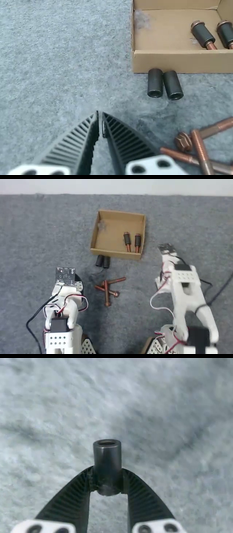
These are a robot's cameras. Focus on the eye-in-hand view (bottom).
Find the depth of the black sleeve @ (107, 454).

approx. 10.4 centimeters

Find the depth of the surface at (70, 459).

approx. 14.1 centimeters

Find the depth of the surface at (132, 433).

approx. 13.3 centimeters

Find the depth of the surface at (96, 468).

approx. 11.0 centimeters

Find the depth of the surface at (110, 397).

approx. 12.4 centimeters

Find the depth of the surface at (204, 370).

approx. 11.8 centimeters

